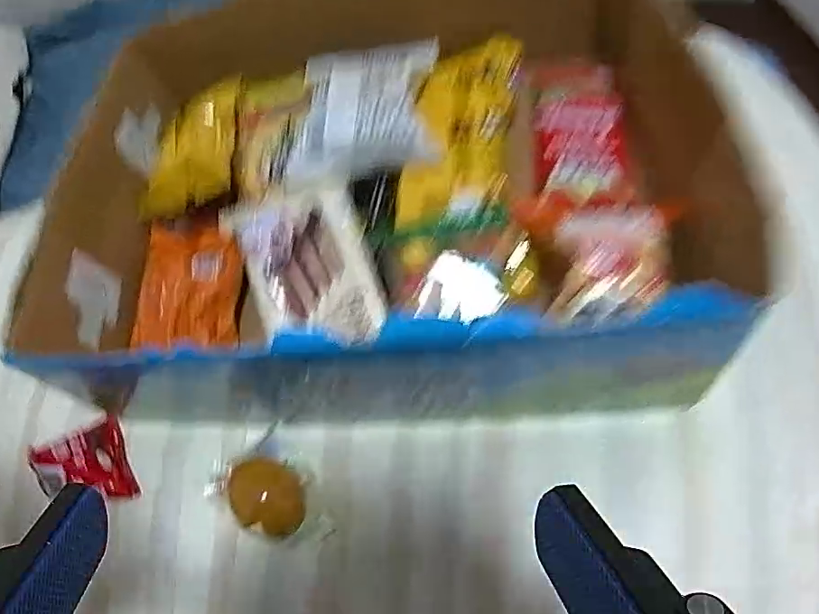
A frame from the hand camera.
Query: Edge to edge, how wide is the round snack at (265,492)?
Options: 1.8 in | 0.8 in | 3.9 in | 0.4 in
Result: 1.8 in
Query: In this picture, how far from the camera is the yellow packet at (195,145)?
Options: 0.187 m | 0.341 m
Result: 0.341 m
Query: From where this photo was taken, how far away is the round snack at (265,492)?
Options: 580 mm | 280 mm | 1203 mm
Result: 280 mm
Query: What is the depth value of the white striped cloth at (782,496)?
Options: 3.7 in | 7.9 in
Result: 7.9 in
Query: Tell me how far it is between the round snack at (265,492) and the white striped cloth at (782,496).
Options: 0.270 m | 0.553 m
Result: 0.270 m
